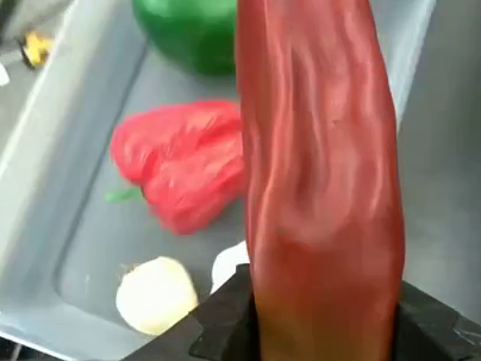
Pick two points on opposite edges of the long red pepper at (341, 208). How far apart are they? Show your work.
Actual size ≈ 3.1 cm
Endpoints: (246, 213), (400, 205)
Size in pixels = √((400 - 246)² + (213 - 205)²) = 154 px
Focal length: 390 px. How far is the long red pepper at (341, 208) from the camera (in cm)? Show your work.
Distance from the camera = focal length × actual size / size in pixels = 390 × 3.1 / 154 = 7.9 cm
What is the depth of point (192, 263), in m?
0.245
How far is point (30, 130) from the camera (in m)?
0.204
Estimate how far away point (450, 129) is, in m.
0.245
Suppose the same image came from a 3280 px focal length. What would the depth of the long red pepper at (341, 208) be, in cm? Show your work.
Distance from the camera = focal length × actual size / size in pixels = 3280 × 3.1 / 154 = 66.0 cm
